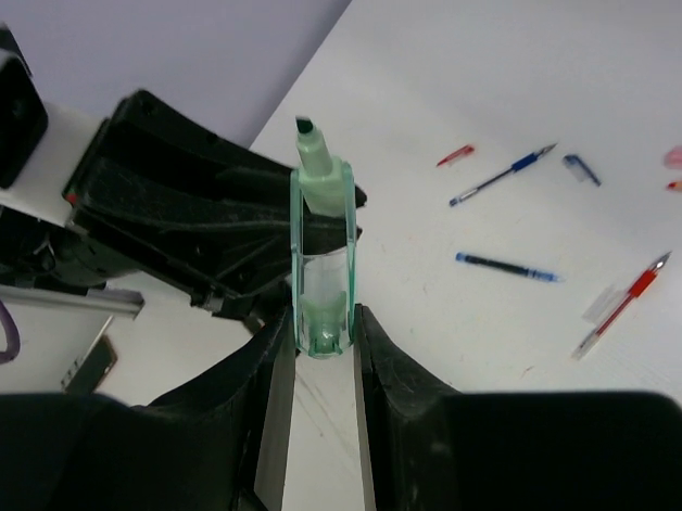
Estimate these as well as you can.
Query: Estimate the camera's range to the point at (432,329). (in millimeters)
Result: 523 mm.
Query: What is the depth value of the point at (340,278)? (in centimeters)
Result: 14.7 cm.
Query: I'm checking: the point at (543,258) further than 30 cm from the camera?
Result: Yes.
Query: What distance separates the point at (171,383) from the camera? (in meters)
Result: 0.760 m.
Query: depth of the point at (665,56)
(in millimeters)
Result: 452 mm.
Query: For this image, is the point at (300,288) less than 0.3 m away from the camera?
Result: Yes.
